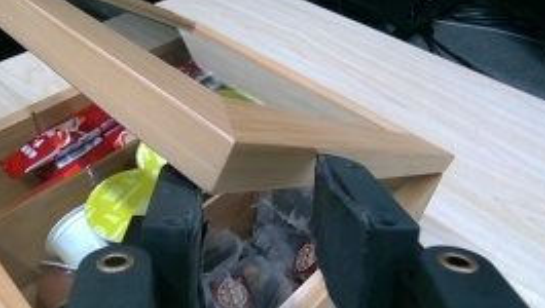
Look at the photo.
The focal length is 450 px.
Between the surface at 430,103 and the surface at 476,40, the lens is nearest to the surface at 430,103.
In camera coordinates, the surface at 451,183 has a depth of 382 millimetres.
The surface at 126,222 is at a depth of 218 millimetres.
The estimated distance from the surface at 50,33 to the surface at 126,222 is 113 millimetres.
